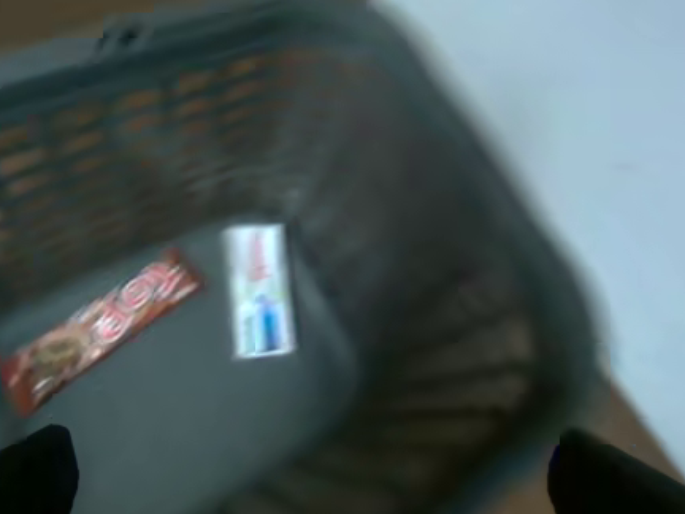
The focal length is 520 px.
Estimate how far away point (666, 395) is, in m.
0.538
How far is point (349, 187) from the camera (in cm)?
42.5
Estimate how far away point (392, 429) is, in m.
0.406
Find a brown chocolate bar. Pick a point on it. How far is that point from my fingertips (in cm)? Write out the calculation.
Where the fingertips would meet: pixel (304, 456), depth: about 9.5 cm
Brown chocolate bar: pixel (43, 367), depth: about 41.5 cm
Forward = object depth - fingertip depth = 41.5 - 9.5 = 32.0 cm
Right of the fingertips: about -21.4 cm
Down from the fingertips: about 4.2 cm
Straight-line distance = sqrt(forward^2 + right^2 + down^2) = sqrt(32.0^2 + (-21.4)^2 + 4.2^2) = 38.7 cm
